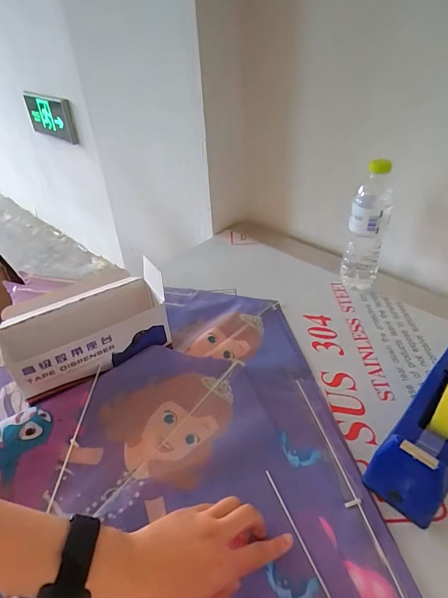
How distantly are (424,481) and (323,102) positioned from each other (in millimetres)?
1080

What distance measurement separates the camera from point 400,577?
34.4 centimetres

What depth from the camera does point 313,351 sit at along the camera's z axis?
565 mm

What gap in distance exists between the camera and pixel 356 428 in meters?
0.461

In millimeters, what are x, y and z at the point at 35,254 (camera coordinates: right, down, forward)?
(-872, -207, 1684)

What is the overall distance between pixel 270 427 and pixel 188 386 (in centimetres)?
12.5

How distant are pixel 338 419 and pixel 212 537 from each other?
0.230m

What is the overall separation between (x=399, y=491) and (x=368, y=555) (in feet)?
0.221

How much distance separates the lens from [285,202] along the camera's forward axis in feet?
4.066

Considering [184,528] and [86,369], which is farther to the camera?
[86,369]

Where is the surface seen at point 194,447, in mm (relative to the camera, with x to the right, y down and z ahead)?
(-36, 181, 444)

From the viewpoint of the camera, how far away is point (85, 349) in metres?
0.476

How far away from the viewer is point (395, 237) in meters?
0.642

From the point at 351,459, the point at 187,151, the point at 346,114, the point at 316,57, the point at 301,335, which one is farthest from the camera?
the point at 187,151

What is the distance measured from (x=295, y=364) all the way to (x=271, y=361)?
3.5 centimetres

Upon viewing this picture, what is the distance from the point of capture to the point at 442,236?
628mm

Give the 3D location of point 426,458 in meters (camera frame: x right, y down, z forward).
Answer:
(0.183, 0.144, 0.329)

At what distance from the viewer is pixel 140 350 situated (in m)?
0.525

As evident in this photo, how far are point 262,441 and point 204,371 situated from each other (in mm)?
131

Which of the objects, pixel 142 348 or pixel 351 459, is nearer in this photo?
pixel 351 459

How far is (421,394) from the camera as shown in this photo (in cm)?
39.6

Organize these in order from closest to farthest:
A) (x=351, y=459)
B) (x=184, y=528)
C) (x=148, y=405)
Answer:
1. (x=184, y=528)
2. (x=351, y=459)
3. (x=148, y=405)

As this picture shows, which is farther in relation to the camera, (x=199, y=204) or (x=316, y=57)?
(x=199, y=204)
